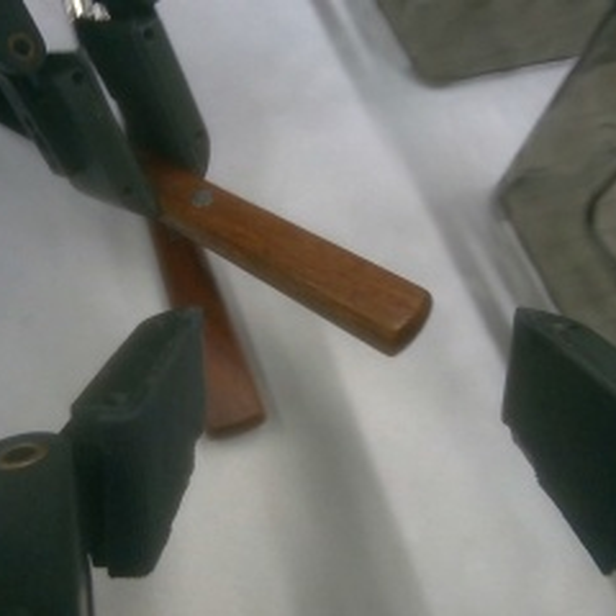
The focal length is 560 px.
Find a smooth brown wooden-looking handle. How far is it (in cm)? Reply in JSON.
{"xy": [347, 288], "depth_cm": 12.3}
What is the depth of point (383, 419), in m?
0.158
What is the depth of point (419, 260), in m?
0.181
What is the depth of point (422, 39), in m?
0.205
